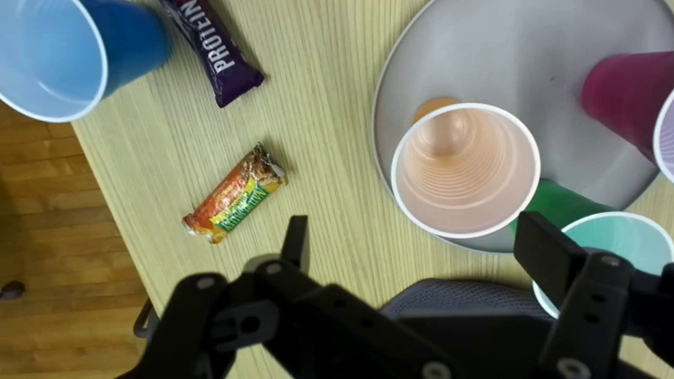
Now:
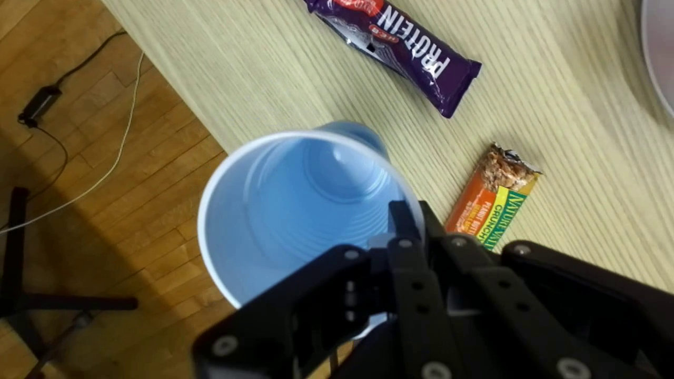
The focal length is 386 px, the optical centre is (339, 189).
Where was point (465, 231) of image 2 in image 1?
[218, 203]
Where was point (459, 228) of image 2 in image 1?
[216, 200]
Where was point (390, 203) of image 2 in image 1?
moved
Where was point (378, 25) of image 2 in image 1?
[180, 10]
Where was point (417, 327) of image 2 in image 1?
on the gripper
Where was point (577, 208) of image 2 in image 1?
[312, 219]
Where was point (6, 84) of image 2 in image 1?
out of view
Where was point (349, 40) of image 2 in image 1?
[168, 12]
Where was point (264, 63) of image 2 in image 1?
out of view
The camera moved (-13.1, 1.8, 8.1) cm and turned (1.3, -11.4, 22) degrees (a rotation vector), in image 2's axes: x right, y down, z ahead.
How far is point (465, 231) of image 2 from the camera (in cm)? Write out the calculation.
In image 1: (218, 203)
Lens distortion: small
With the camera's turn undone = (218, 203) rotated by (-1.3, 11.4, -22) degrees = (311, 239)
Parallax in x = 311 - 465 = -154 px
Pixels from centre = 311 - 339 = -28 px
Depth = (focal length * move right - pixels from centre * move ahead) / parallax = (386 * (-13.1) - (-28) * 8.1) / (-154) = (-5056.6 - (-226.8)) / (-154) = -4829.8 / (-154) = 31.4 cm
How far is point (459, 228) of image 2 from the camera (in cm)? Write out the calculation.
In image 1: (216, 200)
Lens distortion: small
With the camera's turn undone = (216, 200) rotated by (-1.3, 11.4, -22) degrees = (309, 237)
Parallax in x = 309 - 459 = -150 px
Pixels from centre = 309 - 339 = -30 px
Depth = (focal length * move right - pixels from centre * move ahead) / parallax = (386 * (-13.1) - (-30) * 8.1) / (-150) = (-5056.6 - (-243)) / (-150) = -4813.6 / (-150) = 32.1 cm
